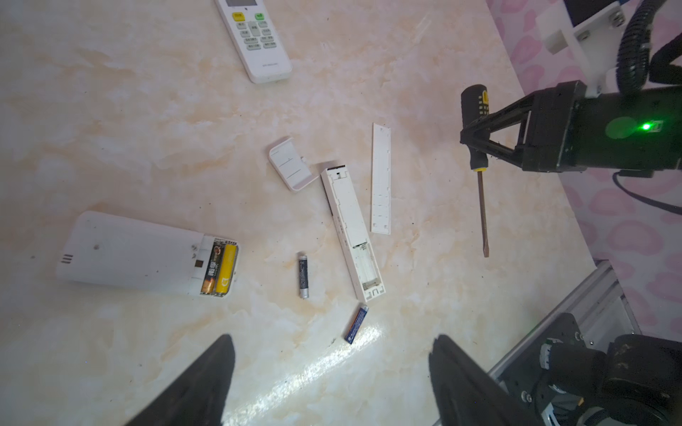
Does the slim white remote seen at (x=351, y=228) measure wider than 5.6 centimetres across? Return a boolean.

False

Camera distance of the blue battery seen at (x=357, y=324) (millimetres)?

271 millimetres.

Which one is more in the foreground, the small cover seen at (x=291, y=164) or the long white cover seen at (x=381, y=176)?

The small cover.

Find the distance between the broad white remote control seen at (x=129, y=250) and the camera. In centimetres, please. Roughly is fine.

21 centimetres.

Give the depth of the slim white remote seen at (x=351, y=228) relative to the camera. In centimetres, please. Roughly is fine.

28 centimetres.

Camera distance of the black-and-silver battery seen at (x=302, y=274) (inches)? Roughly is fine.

10 inches.

